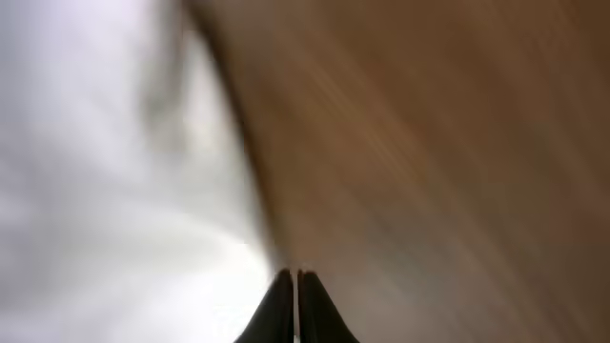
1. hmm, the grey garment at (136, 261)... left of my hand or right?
Left
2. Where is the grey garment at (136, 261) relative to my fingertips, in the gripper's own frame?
Left 0.073 meters, then down 0.022 meters, then forward 0.034 meters
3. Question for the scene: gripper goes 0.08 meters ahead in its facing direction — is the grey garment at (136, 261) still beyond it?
Nope
